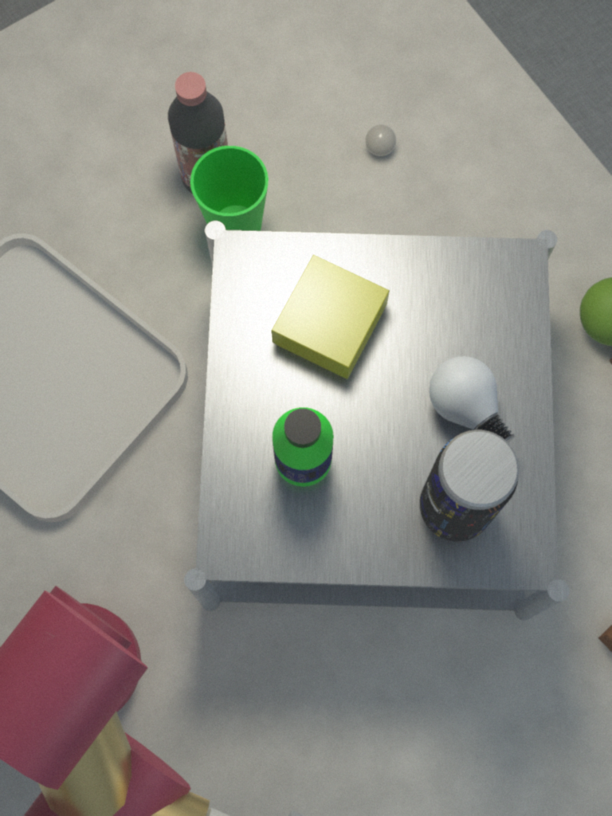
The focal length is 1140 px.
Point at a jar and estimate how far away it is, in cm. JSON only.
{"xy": [468, 484], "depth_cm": 86.2}
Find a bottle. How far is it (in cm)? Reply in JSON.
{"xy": [303, 446], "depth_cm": 92.0}
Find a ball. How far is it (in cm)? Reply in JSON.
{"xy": [380, 140], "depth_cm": 126.0}
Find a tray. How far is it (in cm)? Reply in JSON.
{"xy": [72, 380], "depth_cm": 121.4}
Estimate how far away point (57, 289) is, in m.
1.243
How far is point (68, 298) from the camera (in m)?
1.240
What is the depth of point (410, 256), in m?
1.076
